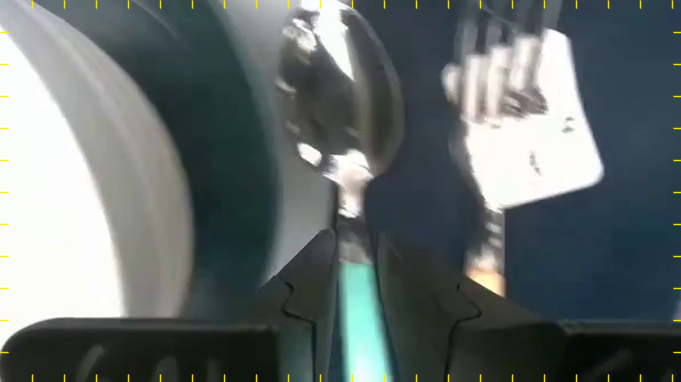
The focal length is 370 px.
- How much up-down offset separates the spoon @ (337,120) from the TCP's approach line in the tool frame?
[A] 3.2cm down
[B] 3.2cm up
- [B]
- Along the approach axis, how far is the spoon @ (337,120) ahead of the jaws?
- 2.0cm
